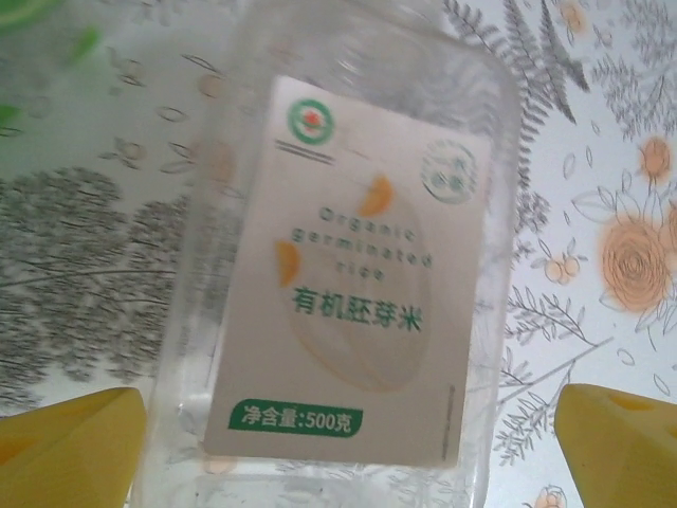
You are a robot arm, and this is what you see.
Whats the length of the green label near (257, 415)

28 mm

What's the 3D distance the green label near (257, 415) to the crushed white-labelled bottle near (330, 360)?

19 mm

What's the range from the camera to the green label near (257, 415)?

88 mm

